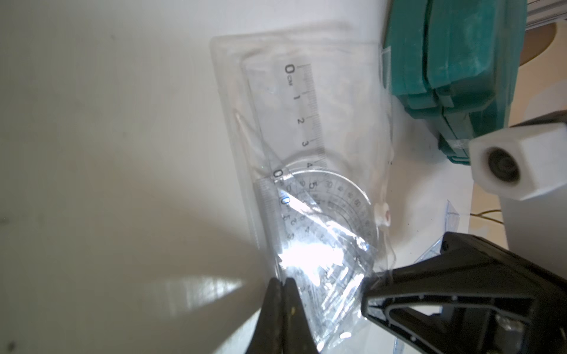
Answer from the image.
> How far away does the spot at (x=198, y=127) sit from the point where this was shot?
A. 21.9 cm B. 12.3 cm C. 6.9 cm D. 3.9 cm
C
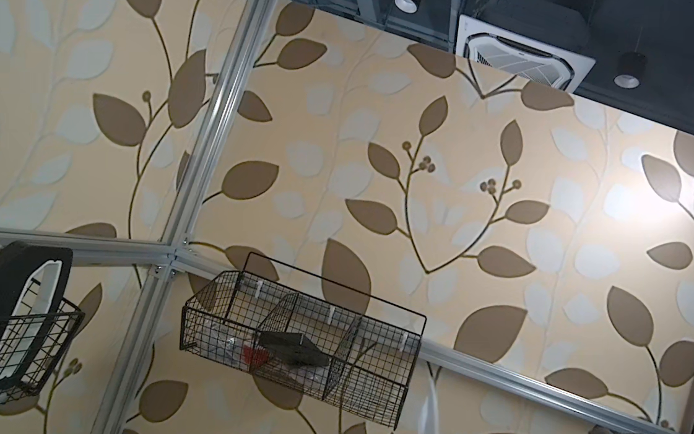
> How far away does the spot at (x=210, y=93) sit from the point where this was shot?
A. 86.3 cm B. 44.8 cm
A
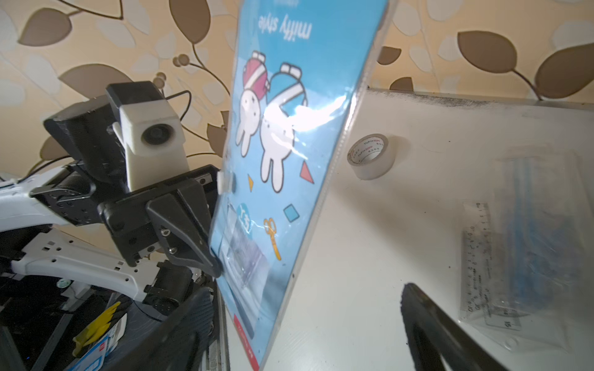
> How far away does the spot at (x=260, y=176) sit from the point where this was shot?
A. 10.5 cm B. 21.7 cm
A
